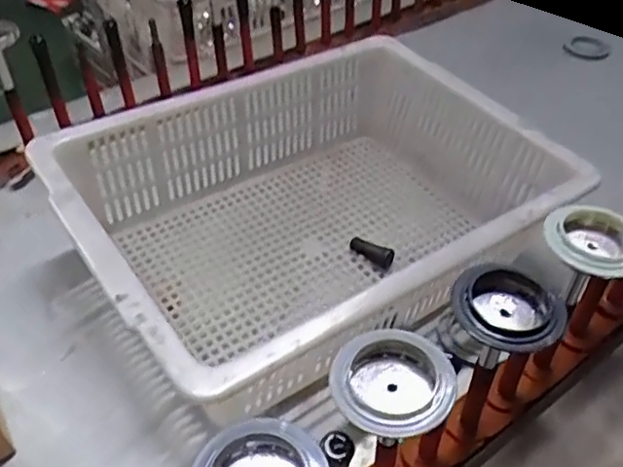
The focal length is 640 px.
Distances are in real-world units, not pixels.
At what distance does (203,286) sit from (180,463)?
7.43 inches

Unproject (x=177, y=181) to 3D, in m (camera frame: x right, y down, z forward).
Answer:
(-0.160, -0.062, 0.764)

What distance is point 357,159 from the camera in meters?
0.851

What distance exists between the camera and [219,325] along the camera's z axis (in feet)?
2.168

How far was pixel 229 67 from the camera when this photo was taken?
1.017m

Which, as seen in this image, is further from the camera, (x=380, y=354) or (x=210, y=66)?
(x=210, y=66)

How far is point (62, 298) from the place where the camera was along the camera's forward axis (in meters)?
0.716

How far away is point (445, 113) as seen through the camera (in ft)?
2.842

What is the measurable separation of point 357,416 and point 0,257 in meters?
0.535

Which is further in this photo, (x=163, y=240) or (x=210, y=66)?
(x=210, y=66)

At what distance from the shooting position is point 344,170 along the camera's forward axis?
2.711ft

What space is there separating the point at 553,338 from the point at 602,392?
211mm

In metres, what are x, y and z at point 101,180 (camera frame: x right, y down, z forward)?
(-0.231, -0.059, 0.706)

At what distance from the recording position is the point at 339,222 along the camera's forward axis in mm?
769

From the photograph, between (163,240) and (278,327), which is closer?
(278,327)

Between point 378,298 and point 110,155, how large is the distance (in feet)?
1.146

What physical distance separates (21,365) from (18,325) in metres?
0.054

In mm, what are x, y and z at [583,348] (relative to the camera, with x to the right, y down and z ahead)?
(268, 114, 630)

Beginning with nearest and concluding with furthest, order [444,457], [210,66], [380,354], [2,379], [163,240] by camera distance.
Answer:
[380,354] → [444,457] → [2,379] → [163,240] → [210,66]

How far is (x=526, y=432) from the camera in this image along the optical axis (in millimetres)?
585

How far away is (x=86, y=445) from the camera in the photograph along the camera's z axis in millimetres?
590

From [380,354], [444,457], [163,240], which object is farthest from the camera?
[163,240]

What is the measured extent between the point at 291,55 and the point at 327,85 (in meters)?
0.261
